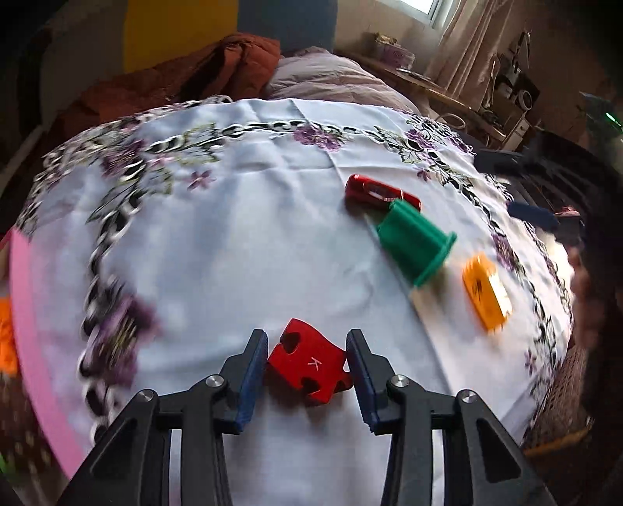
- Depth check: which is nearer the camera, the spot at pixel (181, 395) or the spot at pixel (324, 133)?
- the spot at pixel (181, 395)
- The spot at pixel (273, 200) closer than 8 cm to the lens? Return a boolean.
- false
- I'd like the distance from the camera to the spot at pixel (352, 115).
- roughly 31.4 cm
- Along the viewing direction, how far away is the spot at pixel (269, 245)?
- roughly 16.2 cm
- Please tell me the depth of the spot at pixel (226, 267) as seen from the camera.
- roughly 14.7 cm
